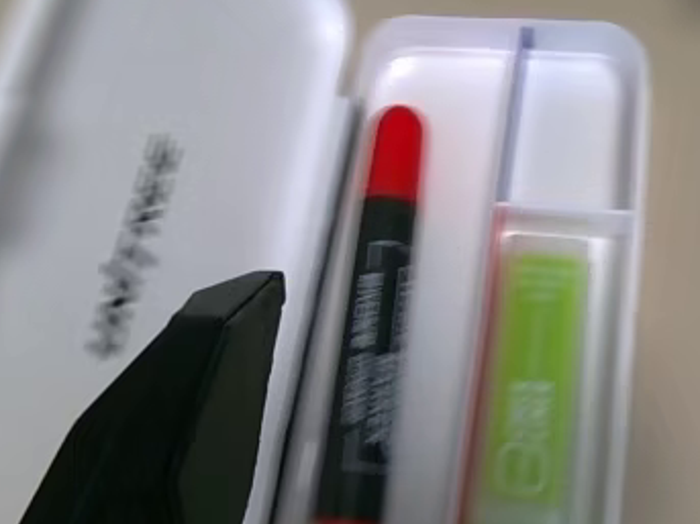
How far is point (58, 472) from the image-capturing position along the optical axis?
0.266 ft

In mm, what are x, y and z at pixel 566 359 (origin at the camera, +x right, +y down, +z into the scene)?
(55, 25, 201)

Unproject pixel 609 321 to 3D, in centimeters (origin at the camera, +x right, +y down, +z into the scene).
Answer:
(6.9, 1.6, 20.9)

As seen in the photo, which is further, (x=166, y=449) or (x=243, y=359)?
(x=243, y=359)

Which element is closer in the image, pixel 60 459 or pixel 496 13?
pixel 60 459

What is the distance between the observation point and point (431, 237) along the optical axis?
23.1 centimetres

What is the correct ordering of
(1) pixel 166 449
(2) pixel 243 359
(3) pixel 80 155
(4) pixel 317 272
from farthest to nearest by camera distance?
(4) pixel 317 272 → (3) pixel 80 155 → (2) pixel 243 359 → (1) pixel 166 449

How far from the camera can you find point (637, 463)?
19.6 centimetres

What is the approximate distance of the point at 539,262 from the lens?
21.4 centimetres

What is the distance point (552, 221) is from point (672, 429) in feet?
0.213

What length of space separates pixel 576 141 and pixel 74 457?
0.184 meters

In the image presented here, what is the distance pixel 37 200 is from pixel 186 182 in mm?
40

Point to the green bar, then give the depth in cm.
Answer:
[523, 425], 19.6 cm

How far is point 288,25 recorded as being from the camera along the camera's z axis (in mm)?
237

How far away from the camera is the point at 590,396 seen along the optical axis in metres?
0.202

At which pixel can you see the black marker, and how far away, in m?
(374,321), 0.215 m

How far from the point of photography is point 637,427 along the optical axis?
20.0 centimetres

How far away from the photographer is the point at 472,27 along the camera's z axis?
0.814 feet

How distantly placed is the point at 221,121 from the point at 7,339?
0.259 feet
